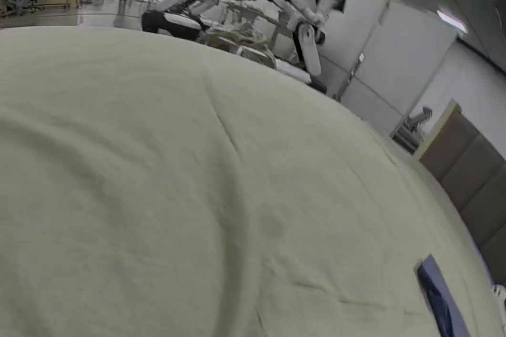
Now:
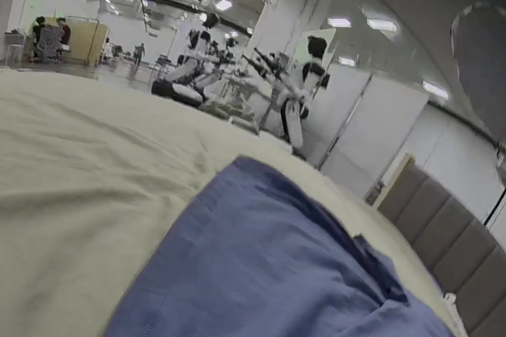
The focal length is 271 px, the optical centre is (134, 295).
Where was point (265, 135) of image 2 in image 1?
[281, 65]
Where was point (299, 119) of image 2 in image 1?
[315, 45]
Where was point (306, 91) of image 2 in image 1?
[321, 15]
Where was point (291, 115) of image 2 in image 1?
[305, 40]
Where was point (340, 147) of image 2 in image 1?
[360, 75]
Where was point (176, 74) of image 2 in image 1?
[167, 3]
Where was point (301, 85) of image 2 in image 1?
[315, 8]
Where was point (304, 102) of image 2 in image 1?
[320, 26]
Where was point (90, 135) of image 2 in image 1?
out of view
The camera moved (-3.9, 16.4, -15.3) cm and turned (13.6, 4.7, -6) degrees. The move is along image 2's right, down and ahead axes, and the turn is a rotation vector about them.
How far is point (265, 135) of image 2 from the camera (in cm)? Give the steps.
Same point in image 1: (281, 65)
Lens distortion: too large to triangulate
Depth by eye ≈ 201.8 cm
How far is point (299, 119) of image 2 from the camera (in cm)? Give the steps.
Same point in image 1: (315, 45)
Lens distortion: too large to triangulate
Depth by eye ≈ 193.8 cm
